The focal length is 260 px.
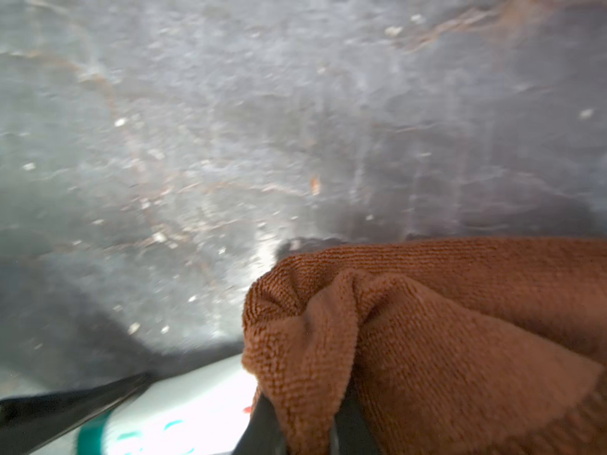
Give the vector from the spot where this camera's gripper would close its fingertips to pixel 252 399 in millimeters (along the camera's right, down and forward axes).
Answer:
(-22, 17, 10)

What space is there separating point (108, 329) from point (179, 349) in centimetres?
4.2

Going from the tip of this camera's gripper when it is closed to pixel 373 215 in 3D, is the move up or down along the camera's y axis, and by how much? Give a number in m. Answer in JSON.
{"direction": "up", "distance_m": 0.053}

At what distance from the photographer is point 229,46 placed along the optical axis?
9.2cm

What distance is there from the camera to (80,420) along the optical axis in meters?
0.12

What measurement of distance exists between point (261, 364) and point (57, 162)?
0.427 feet

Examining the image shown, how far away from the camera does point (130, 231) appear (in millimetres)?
120

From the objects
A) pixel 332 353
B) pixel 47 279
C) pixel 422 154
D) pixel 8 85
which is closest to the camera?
pixel 332 353

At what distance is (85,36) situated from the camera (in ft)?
0.33

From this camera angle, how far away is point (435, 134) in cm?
8.7

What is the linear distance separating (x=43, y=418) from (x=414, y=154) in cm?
17.9

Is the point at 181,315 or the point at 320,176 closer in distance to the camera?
the point at 320,176

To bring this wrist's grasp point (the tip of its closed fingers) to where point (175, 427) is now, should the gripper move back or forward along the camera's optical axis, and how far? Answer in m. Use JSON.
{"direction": "forward", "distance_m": 0.019}

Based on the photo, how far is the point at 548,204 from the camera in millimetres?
87

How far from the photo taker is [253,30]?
0.292 ft

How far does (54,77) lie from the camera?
0.11m

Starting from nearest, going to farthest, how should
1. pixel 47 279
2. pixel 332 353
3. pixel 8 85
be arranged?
pixel 332 353, pixel 8 85, pixel 47 279

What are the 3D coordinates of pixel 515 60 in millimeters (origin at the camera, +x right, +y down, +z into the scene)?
(66, -49, 78)

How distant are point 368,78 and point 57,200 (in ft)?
0.49

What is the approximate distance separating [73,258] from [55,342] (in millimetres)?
59

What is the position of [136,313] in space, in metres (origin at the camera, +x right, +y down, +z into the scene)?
(-0.086, 0.041, 0.133)

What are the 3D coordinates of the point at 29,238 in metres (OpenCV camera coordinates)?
(-0.142, 0.005, 0.133)

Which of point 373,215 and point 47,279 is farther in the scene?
point 47,279

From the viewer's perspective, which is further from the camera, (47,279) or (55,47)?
(47,279)

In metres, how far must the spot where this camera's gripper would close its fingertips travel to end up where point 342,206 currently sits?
0.06

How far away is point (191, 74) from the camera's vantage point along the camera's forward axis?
97 millimetres
